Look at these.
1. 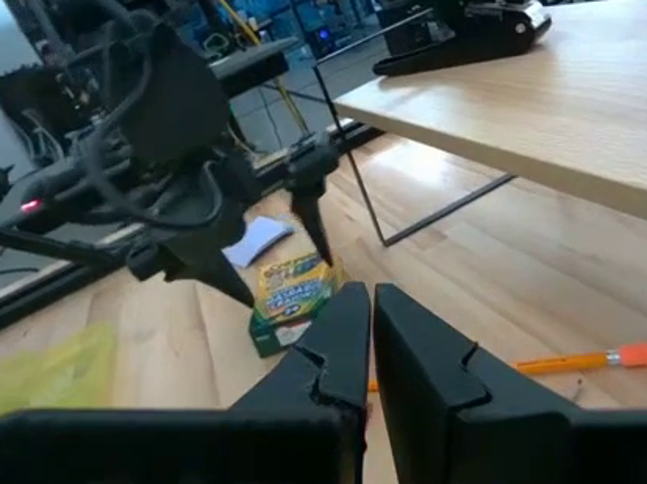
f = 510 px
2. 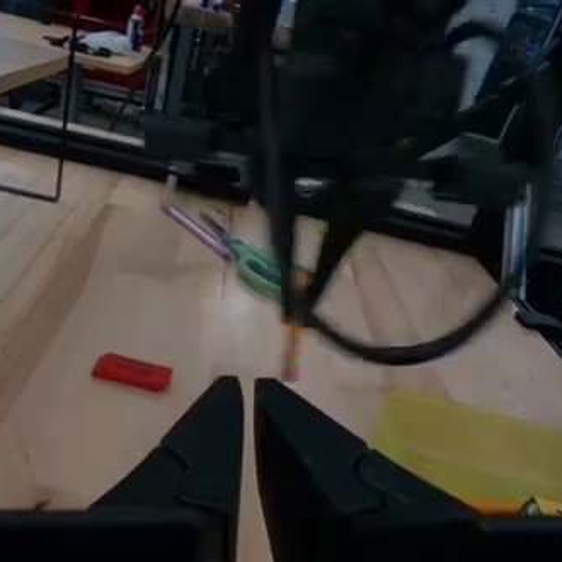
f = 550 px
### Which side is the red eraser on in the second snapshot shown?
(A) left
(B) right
A

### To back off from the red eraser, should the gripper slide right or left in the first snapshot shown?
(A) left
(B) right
A

